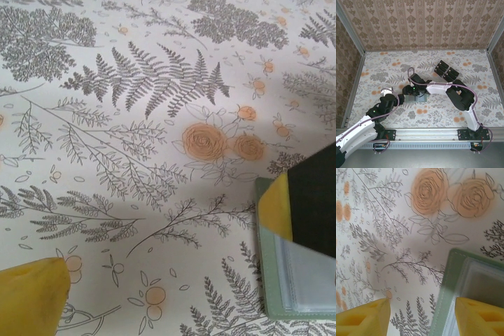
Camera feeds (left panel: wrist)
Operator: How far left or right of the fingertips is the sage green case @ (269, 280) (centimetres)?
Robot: Looks like 4.8 cm to the right.
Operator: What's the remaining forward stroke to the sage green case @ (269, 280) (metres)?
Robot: It's 0.068 m.
